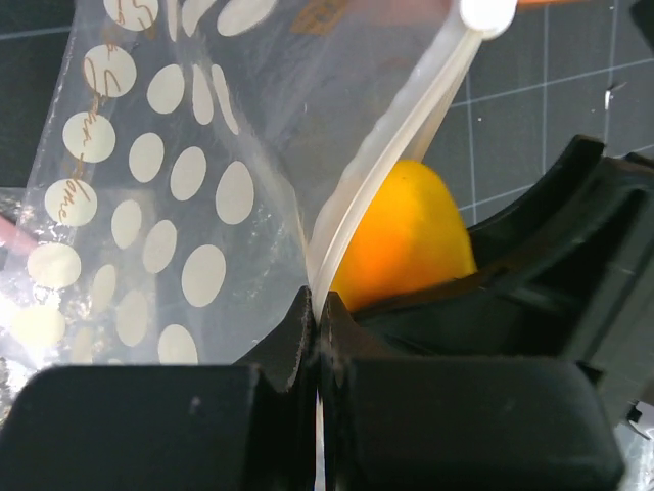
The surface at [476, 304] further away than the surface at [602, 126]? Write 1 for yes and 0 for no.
0

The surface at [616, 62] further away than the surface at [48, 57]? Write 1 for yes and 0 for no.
1

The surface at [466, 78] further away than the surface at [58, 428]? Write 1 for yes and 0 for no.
1

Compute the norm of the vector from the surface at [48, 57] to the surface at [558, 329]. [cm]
32.9cm.

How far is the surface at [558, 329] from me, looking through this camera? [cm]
11.3cm.

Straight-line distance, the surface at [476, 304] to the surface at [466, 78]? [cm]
33.3cm.

